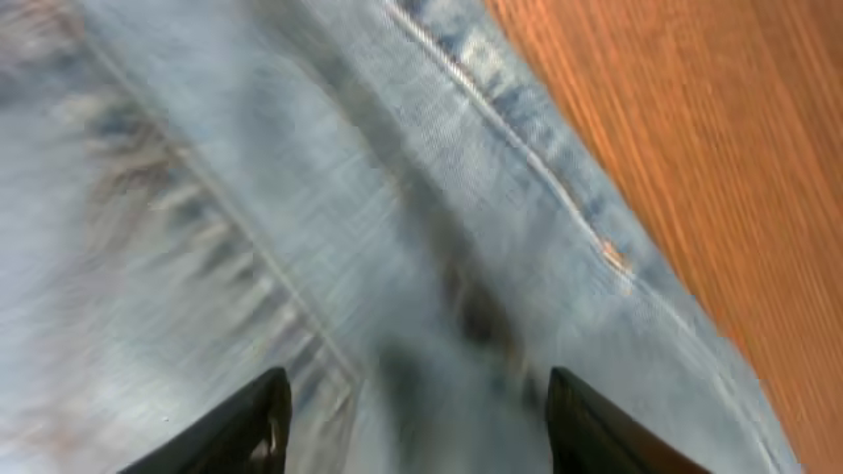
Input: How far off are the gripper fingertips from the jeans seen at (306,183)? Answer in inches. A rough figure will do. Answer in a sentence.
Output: The distance separating the jeans from the fingertips is 3 inches.
